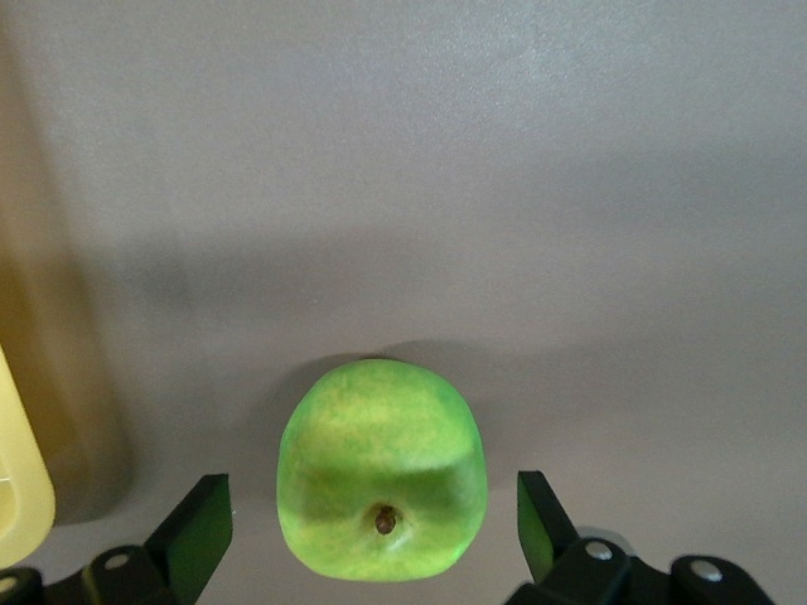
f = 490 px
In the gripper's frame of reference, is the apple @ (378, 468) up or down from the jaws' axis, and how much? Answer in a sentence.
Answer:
In the gripper's frame, the apple @ (378, 468) sits relative to its pointing line, up or down, at 0.4 in up.
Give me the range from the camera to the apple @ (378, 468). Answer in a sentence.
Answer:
The distance from the camera to the apple @ (378, 468) is 6.0 in.
